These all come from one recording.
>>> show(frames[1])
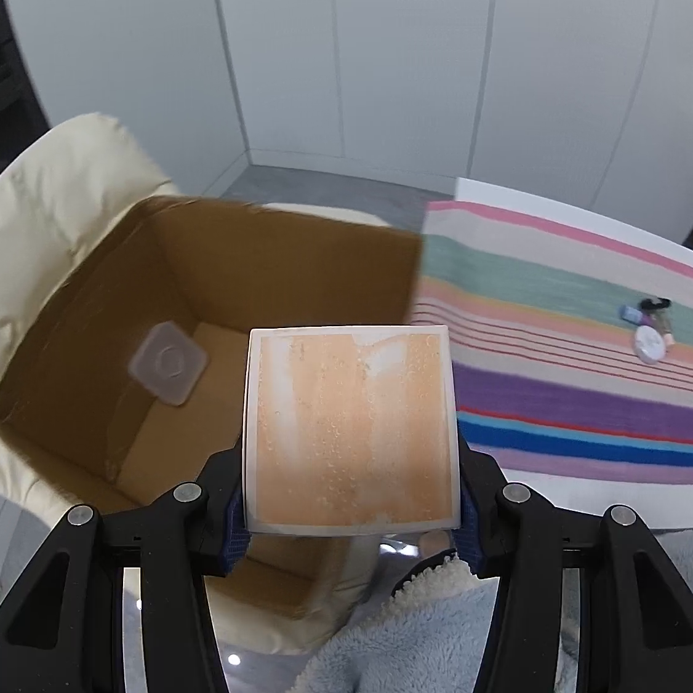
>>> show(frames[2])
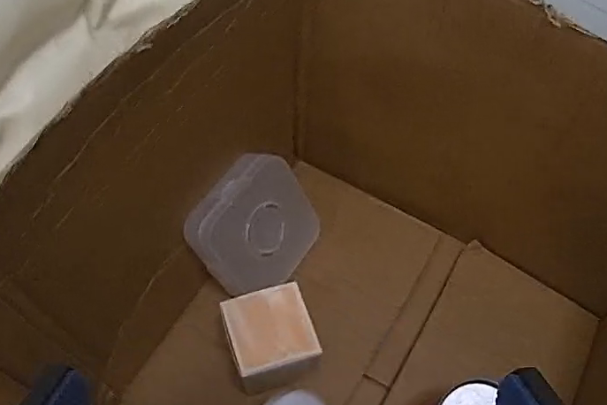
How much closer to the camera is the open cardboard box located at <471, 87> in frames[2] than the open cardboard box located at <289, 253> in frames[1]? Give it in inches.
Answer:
2.2 inches
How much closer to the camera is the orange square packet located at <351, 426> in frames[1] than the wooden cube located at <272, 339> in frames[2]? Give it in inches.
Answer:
9.5 inches
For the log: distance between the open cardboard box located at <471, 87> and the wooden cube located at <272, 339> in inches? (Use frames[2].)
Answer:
approx. 7.5 inches
